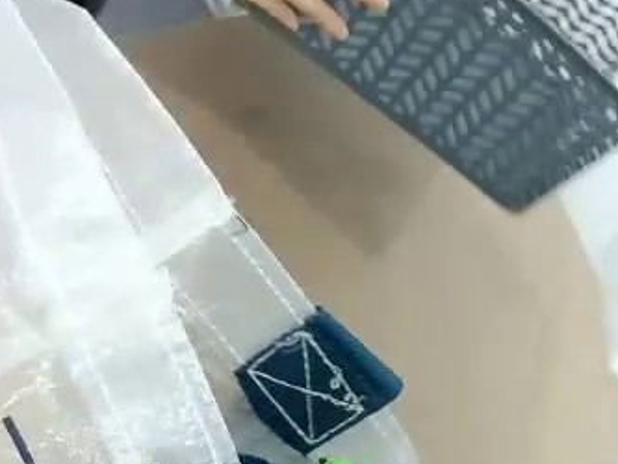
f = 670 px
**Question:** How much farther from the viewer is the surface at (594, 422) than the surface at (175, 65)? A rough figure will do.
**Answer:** Depth difference is 17 cm.

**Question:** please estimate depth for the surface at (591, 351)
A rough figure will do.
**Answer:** It's 72 cm away.

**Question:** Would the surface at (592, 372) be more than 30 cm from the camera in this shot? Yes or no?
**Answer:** Yes.

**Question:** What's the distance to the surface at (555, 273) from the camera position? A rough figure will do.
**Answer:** Around 73 cm.

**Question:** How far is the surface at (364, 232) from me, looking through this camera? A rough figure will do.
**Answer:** The surface at (364, 232) sits about 56 cm away.

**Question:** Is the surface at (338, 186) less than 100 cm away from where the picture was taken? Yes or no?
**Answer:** Yes.

